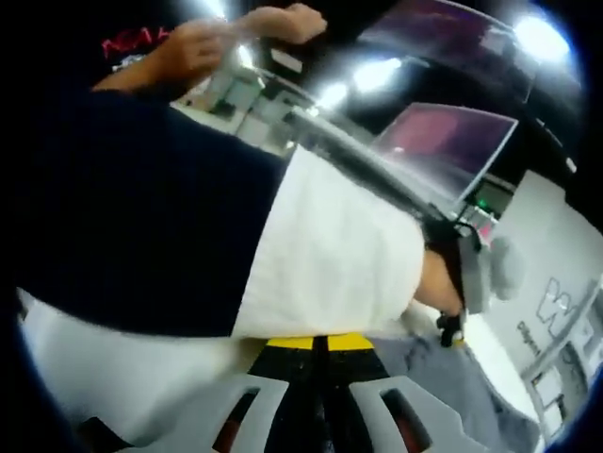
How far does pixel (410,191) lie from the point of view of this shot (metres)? 0.206
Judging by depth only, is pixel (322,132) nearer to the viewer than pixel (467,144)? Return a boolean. True
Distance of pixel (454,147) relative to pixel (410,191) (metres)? 0.188
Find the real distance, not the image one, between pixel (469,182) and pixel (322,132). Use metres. 0.227
